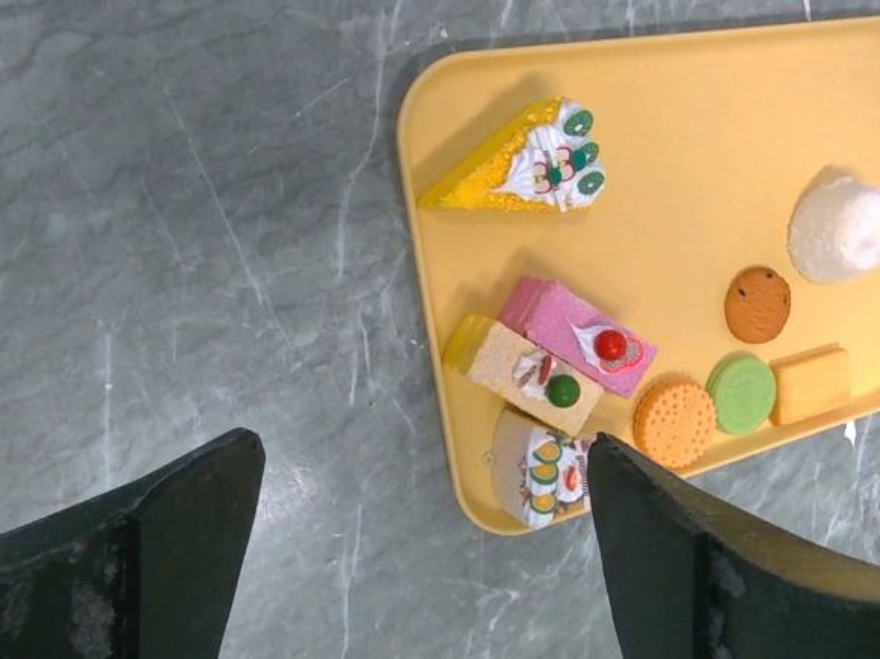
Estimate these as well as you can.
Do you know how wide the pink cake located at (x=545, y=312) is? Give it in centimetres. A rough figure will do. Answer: 3
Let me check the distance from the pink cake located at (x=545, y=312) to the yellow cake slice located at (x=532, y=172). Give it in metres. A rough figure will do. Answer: 0.06
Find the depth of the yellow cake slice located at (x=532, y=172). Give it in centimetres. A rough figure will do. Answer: 26
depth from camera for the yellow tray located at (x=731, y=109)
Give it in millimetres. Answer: 330
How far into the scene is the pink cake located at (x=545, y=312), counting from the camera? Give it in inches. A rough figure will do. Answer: 11
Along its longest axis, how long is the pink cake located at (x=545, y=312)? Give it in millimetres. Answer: 71
